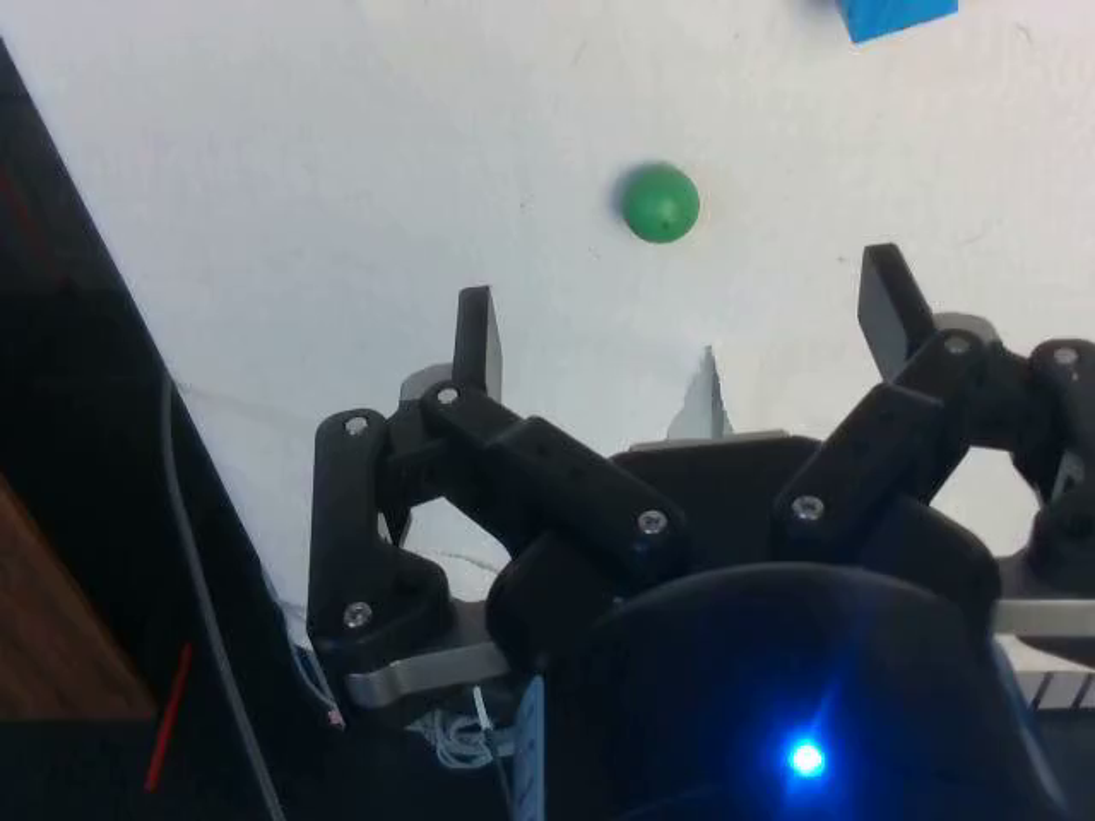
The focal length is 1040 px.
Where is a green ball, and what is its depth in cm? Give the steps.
Location: (659, 204)
Endpoints: (629, 228), (685, 173)
Apparent size = sqrt((685 - 629)**2 + (228 - 173)**2) = 78 px
Physical size ~ 4.3 cm
Distance from the camera = focal length * physical size / apparent size = 1040 * 4.3 / 78 = 57.3 cm
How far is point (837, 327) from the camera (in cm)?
68.5
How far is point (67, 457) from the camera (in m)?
1.475
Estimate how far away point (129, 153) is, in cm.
60.1
